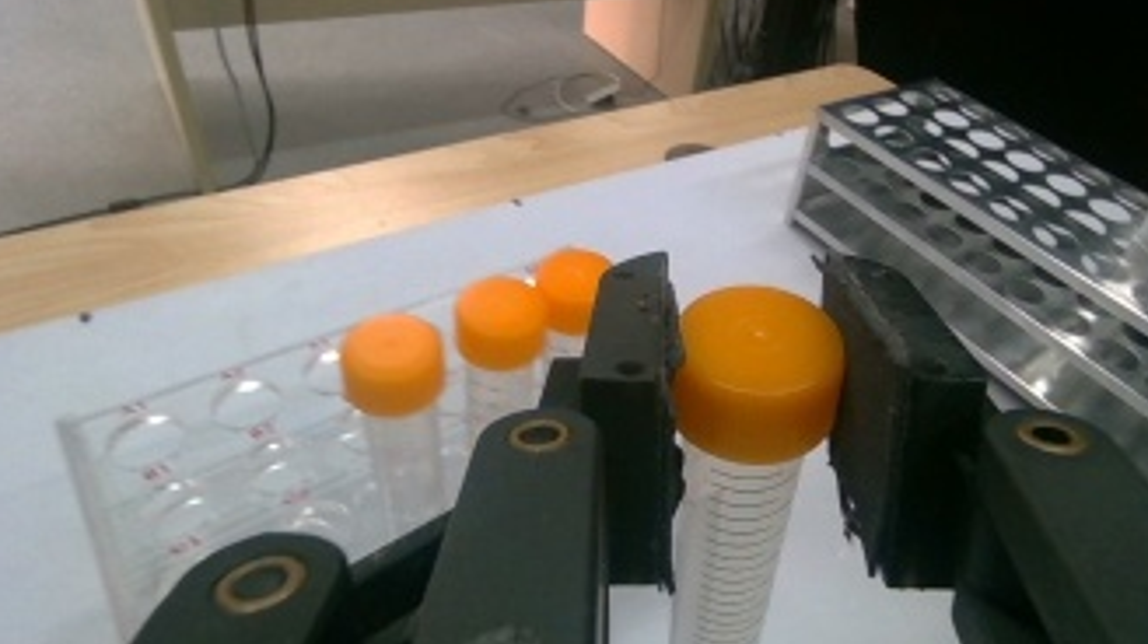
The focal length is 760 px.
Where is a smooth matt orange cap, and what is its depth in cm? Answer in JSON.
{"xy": [502, 313], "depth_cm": 17.0}
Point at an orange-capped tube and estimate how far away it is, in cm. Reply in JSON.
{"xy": [757, 379], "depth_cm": 9.3}
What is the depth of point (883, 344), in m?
0.08
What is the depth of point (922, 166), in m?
0.36
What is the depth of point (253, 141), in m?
1.60
